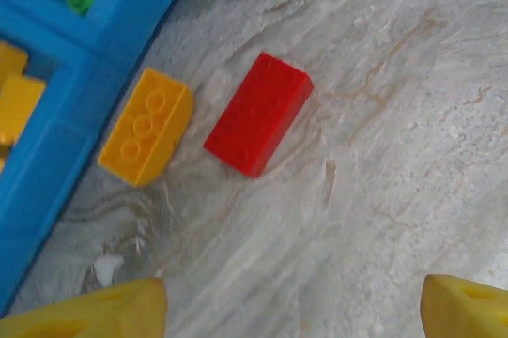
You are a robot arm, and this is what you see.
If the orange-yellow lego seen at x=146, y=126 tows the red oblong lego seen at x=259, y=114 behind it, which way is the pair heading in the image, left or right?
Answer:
Left
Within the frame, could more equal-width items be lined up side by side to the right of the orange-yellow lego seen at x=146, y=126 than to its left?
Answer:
Yes
